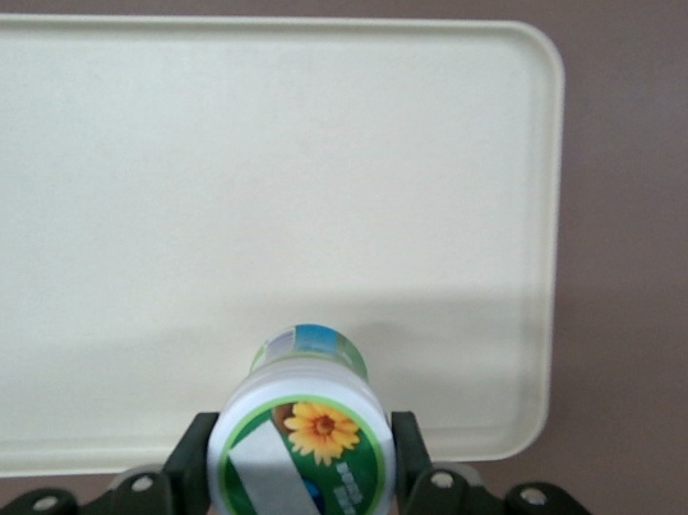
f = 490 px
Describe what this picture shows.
A gripper with black fingers holds a white-lidded container with a green label over a cream tray on a brownish surface.
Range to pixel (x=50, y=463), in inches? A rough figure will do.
12 inches
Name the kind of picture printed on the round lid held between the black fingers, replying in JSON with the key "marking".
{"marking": "flower"}
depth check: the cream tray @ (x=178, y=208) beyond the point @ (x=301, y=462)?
yes
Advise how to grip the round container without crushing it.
Grip its sides gently but firmly.
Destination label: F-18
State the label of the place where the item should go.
The item should go to F-18.
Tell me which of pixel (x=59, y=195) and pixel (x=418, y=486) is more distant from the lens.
pixel (x=59, y=195)
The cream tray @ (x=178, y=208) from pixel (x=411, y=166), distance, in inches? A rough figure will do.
6 inches
